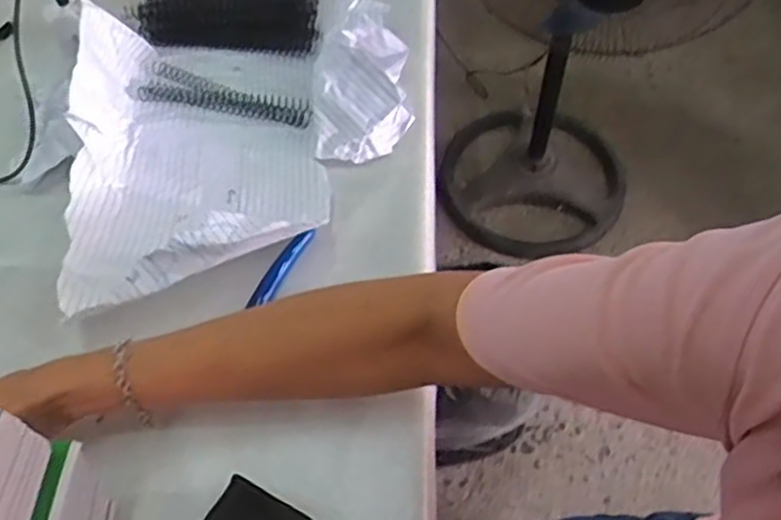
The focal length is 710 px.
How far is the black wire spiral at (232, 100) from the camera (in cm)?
64.7
